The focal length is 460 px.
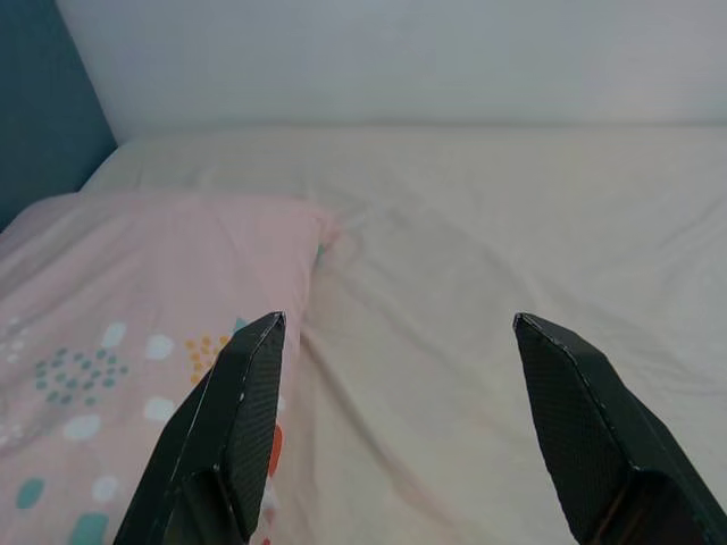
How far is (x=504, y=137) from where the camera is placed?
846mm

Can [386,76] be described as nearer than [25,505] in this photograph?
No

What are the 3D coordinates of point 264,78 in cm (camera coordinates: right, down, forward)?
(-17.8, -33.6, 82.5)

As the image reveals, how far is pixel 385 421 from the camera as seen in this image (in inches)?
17.38

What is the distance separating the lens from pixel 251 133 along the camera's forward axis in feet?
2.805

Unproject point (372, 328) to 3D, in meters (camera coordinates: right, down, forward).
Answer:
(0.009, 0.070, 0.525)

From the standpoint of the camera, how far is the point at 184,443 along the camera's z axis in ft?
0.236

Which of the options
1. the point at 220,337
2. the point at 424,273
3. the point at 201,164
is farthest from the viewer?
the point at 201,164

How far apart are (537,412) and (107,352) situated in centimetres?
32.9

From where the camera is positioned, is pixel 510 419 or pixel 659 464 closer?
pixel 659 464

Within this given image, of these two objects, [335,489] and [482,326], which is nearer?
[335,489]

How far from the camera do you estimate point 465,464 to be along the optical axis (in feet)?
1.349

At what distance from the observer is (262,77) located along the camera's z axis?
32.49 inches

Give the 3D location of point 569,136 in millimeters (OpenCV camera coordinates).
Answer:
(380, -241, 852)

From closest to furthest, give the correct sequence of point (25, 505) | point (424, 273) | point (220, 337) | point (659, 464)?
point (659, 464), point (25, 505), point (220, 337), point (424, 273)

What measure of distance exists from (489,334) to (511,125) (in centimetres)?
53.1

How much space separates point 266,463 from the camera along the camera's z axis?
3.62 inches

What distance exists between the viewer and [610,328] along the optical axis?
0.525 metres

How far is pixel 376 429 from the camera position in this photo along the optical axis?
1.430 feet

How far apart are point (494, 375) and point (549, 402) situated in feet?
1.331

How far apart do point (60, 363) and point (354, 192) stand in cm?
48.1

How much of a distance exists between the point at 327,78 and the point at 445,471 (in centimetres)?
68.4

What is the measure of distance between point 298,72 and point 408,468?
26.94 inches
